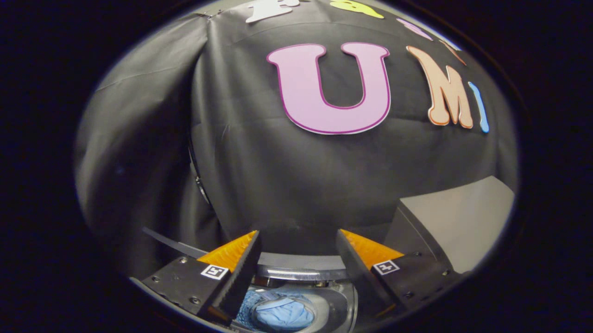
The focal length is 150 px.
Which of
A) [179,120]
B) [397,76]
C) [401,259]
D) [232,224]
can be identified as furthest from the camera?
[232,224]

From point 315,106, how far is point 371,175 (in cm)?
23.8

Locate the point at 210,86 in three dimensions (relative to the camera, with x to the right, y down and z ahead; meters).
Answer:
(-0.273, -0.300, 0.328)

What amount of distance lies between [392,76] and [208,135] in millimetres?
547

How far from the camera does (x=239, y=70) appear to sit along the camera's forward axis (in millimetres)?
306

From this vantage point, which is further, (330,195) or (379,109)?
(330,195)

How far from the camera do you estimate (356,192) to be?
0.378 meters

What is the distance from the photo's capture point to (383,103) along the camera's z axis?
0.914 feet

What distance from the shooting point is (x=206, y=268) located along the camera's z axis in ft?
0.199

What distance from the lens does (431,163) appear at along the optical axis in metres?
0.320

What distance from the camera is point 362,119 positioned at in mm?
306

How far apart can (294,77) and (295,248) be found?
59.4 cm

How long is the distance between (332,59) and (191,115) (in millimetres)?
457

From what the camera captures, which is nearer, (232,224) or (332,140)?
(332,140)

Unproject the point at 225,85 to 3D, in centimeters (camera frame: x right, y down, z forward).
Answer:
(-21.5, -28.4, 32.7)

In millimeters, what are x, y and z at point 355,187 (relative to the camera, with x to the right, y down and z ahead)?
(140, 45, 374)

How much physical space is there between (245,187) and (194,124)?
11.36 inches

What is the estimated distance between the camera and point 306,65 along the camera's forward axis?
0.874ft

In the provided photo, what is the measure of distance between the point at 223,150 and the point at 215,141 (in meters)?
0.042

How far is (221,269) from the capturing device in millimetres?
64

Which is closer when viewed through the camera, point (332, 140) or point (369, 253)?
point (369, 253)

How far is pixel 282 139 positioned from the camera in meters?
0.361

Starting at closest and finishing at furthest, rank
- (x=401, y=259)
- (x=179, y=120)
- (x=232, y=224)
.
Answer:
(x=401, y=259) → (x=179, y=120) → (x=232, y=224)
